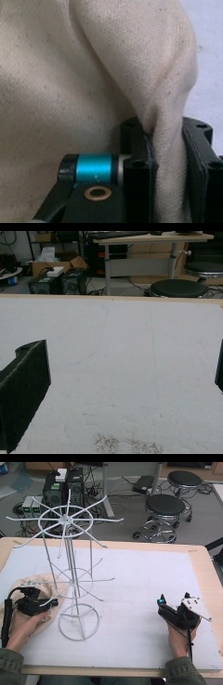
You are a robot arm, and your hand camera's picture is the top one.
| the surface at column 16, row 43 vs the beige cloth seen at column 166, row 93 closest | the beige cloth seen at column 166, row 93 |
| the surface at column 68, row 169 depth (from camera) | 8.6 centimetres |
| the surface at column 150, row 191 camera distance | 8.1 centimetres |
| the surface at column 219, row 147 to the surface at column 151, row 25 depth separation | 2.2 centimetres |
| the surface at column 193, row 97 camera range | 15.0 centimetres |
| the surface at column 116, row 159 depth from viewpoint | 8.8 centimetres |
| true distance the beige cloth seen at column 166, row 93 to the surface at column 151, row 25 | 2.9 centimetres |
